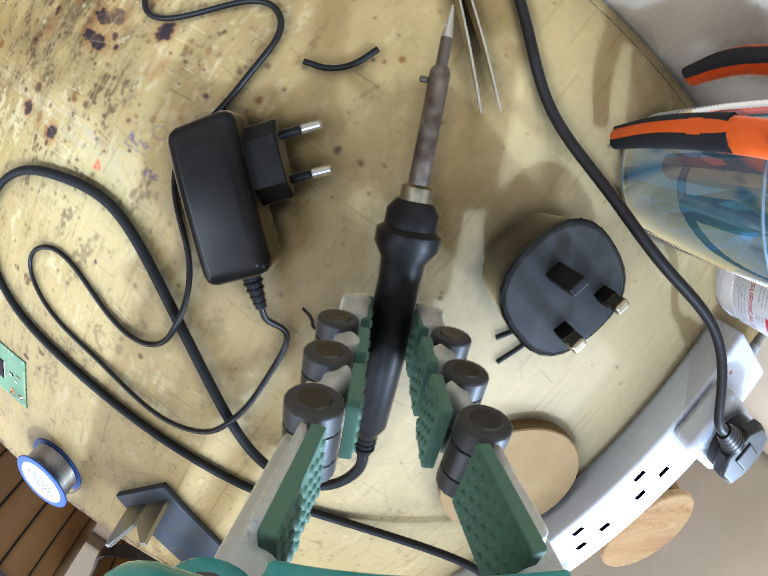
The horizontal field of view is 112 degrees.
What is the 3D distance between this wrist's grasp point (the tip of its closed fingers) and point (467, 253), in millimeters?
60

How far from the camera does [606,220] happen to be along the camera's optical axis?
173 millimetres

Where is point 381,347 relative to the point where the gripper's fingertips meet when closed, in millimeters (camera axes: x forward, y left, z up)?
(5, 3, -2)

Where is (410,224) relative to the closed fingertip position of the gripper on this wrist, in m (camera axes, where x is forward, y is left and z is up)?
(-0.012, -0.007, 0.043)

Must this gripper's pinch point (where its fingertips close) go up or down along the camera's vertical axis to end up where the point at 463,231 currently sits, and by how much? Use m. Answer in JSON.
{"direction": "up", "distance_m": 0.047}

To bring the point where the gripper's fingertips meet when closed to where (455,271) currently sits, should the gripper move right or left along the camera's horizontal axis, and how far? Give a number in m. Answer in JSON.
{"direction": "right", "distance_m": 0.031}

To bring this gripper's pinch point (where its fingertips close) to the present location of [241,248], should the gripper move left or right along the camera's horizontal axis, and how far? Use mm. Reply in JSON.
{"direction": "left", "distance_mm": 58}

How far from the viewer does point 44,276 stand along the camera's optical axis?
176mm

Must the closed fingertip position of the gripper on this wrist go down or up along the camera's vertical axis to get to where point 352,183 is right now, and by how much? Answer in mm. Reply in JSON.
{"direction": "up", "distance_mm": 67}

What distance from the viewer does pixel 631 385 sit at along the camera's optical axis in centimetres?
20.3

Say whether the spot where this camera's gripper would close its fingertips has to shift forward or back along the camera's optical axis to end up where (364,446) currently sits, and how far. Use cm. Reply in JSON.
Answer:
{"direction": "forward", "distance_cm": 2.9}

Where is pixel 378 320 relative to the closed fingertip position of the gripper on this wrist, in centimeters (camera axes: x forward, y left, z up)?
(0.3, 0.4, 0.9)

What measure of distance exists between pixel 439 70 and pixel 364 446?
16.4cm

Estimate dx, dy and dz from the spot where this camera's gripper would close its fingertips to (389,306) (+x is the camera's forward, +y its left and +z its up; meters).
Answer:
(0.000, 0.000, 0.014)

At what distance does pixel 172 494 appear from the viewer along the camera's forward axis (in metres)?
0.219

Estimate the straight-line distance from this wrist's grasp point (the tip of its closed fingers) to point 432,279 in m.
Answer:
0.046

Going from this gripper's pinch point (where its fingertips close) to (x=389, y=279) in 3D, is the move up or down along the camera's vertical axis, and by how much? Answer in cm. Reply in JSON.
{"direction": "up", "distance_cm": 2.4}

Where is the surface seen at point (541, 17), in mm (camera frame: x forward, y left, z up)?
(143, -74, 127)
